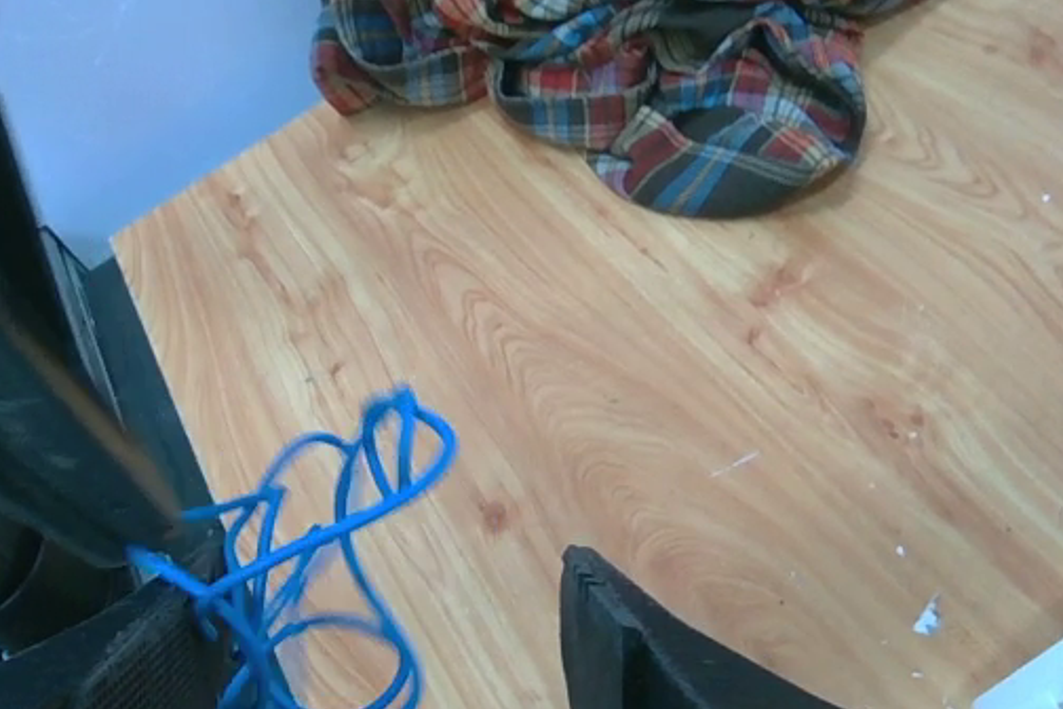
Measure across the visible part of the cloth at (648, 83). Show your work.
Physical size ≈ 30.2 cm
Edges: (317, 83), (861, 83)
Apparent size = 861 - 317 = 544 px
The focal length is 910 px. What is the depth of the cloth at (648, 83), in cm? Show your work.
Depth = focal length · physical size / apparent size = 910 · 30.2 / 544 = 50.5 cm
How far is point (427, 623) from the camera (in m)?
0.389
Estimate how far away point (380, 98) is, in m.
0.574
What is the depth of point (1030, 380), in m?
0.357
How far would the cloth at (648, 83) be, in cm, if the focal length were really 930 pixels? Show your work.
Depth = focal length · physical size / apparent size = 930 · 30.2 / 544 = 51.6 cm
